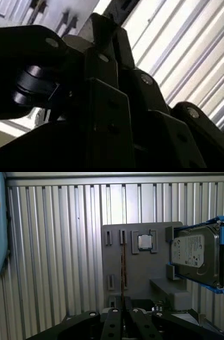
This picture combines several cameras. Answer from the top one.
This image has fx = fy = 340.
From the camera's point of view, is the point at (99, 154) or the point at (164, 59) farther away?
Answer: point at (164, 59)
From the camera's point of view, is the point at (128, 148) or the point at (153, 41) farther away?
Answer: point at (153, 41)
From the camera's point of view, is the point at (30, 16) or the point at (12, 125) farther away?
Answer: point at (12, 125)
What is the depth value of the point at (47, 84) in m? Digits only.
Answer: 0.103
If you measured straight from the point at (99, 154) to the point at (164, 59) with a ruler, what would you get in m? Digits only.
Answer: 0.324
